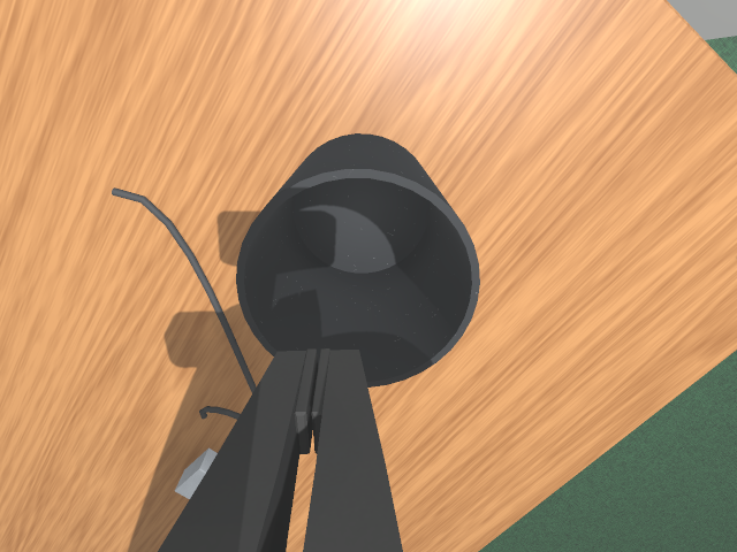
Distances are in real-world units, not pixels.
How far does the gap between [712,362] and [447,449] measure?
21.2 centimetres

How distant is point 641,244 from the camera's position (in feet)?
0.883

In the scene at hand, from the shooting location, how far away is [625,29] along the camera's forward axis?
0.218 metres

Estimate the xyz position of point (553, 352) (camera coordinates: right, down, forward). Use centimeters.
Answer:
(13.7, 5.7, 30.4)

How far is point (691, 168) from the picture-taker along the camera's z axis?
0.249 m

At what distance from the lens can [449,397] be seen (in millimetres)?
322

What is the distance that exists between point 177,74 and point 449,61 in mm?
149

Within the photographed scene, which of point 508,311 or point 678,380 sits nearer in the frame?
point 508,311

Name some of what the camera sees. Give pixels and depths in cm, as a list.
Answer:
- mug (359, 261): 26.8 cm

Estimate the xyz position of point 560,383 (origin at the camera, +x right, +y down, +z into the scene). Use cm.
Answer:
(14.8, 8.3, 31.7)

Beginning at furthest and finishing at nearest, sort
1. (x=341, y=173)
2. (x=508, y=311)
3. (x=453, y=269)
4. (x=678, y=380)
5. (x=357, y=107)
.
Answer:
(x=678, y=380)
(x=508, y=311)
(x=357, y=107)
(x=453, y=269)
(x=341, y=173)

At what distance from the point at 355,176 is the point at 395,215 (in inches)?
4.80

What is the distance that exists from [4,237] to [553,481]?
0.460m

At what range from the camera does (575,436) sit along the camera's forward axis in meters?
0.340

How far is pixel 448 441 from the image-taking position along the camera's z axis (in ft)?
1.119

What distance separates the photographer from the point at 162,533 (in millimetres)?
388

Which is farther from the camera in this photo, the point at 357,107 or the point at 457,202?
the point at 457,202

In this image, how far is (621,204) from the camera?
258mm
